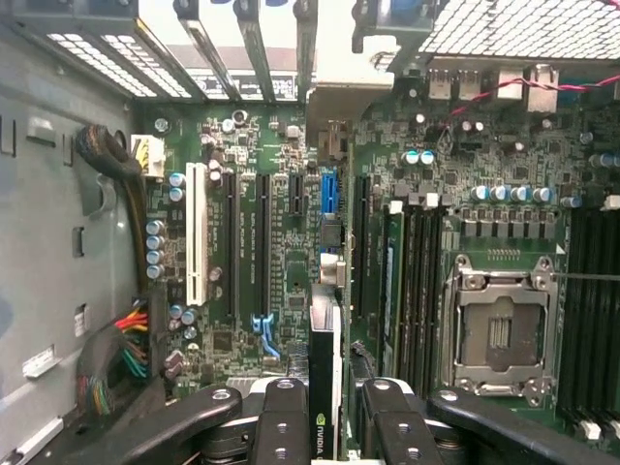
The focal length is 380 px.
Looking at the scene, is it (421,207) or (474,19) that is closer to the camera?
(474,19)

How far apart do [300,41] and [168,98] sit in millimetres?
113

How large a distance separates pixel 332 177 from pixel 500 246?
119 mm

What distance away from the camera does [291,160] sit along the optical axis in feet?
0.79

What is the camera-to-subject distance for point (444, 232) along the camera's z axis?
9.68 inches

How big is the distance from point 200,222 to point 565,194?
9.17 inches

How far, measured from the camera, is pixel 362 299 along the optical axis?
0.801 feet

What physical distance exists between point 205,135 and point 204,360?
0.14m

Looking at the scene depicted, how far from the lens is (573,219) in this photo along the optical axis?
0.809 feet

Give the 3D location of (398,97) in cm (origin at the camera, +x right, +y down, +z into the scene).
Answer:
(5.6, -8.7, 23.6)

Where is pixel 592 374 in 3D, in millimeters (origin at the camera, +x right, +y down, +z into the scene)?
(191, 93, 254)

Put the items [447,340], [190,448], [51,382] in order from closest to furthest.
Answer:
[190,448] < [51,382] < [447,340]

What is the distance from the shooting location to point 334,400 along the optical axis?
0.12m

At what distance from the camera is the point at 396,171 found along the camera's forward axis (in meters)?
0.24

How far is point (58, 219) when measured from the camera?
0.547 feet

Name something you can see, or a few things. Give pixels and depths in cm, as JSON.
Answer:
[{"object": "motherboard", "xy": [243, 145], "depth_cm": 23.9}, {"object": "open silver CPU socket", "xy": [499, 330], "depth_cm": 25.0}, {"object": "gpu", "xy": [325, 339], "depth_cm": 12.5}]

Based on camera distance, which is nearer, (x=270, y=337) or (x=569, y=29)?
(x=569, y=29)

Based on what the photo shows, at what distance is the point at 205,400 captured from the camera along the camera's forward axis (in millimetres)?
96
